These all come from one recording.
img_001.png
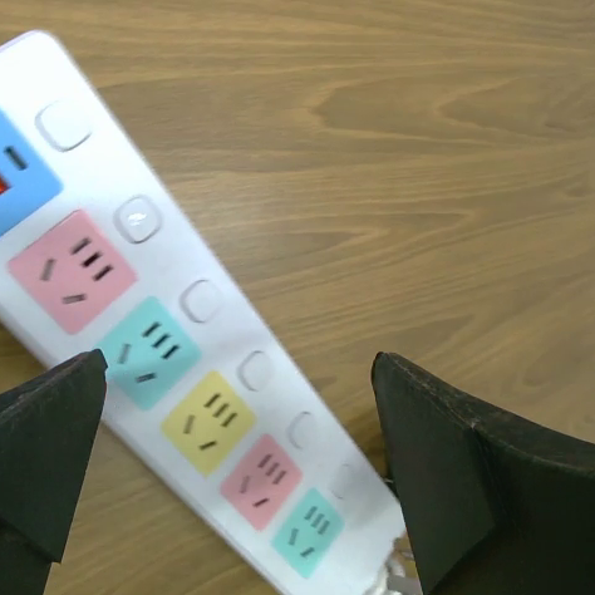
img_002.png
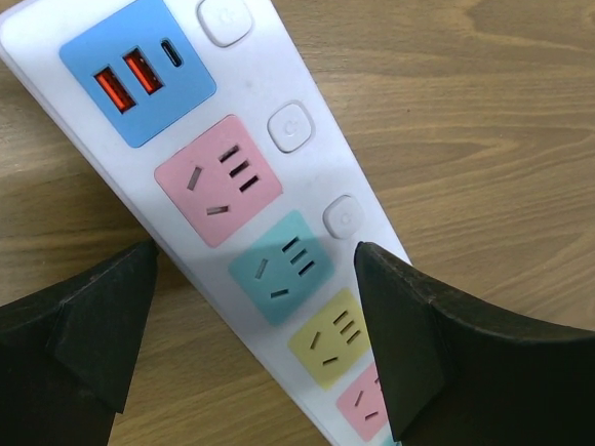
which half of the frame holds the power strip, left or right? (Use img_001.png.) left
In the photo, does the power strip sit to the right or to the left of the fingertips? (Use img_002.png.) left
